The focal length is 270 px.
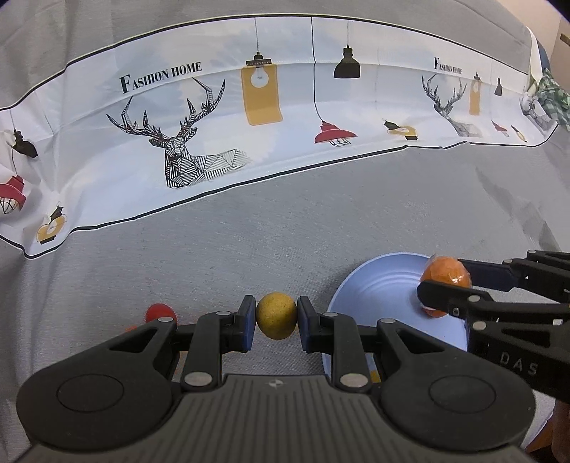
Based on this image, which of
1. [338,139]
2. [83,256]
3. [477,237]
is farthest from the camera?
[338,139]

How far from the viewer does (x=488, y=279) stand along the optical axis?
0.470ft

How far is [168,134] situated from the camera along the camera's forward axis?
376 mm

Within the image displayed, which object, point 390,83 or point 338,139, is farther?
point 390,83

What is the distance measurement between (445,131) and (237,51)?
45.5 centimetres

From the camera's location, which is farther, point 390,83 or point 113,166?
point 390,83

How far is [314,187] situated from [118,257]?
261 millimetres

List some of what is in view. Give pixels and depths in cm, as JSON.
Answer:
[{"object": "grey cloth", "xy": [249, 242], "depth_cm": 29.4}, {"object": "small yellow fruit", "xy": [276, 315], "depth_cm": 13.5}, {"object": "pale blue plate", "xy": [371, 281], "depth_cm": 25.9}]

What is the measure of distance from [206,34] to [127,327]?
15.71 inches

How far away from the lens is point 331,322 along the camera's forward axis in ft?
0.34

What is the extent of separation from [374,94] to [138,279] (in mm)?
514

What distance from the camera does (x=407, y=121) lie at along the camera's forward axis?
17.91 inches

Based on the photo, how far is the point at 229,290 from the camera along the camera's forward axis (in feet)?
0.86

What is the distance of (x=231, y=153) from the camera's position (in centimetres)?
37.5

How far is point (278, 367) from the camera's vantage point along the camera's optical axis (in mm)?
220

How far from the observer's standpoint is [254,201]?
0.33 meters

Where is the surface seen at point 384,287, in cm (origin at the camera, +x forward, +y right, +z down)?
(26.1, 11.2, 5.2)

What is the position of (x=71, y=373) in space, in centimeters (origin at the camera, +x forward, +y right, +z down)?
(4.9, -5.8, 3.7)
